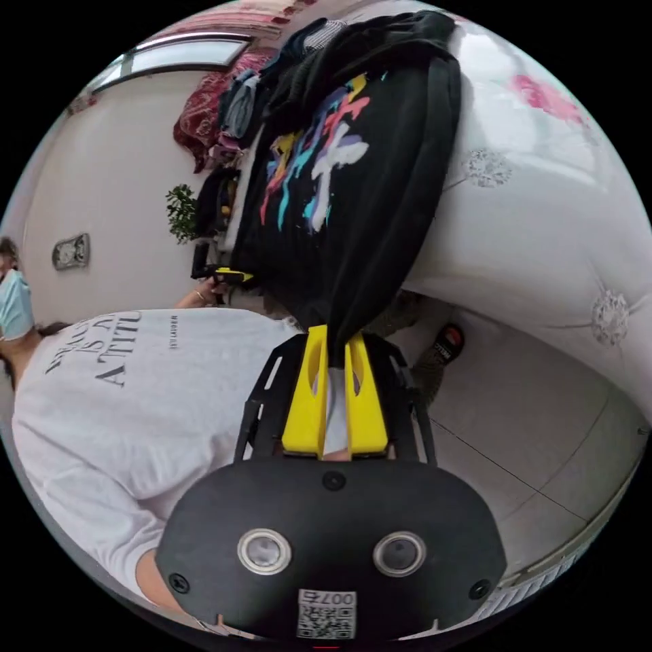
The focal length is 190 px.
Tell me the distance from the viewpoint to the spot at <312, 204>. Measure in cm. Number only.

23.5

Tell me the distance from the viewpoint to the spot at <314, 205>. Measure in cm. Number only.

23.0

Tell me the distance from the viewpoint to the spot at <343, 164>. Measure in cm. Number only.

17.1

Tell me the distance from the viewpoint to the spot at <297, 215>. Measure in cm. Number only.

27.1

Tell me the distance from the viewpoint to the spot at <327, 175>. Measure in cm. Number only.

19.9

Tell me the distance from the viewpoint to the spot at <202, 212>. Measure in cm. Number only.

91.7

From where this photo was taken, how far away is the spot at <228, 213>, in cm? Number only.

99.9

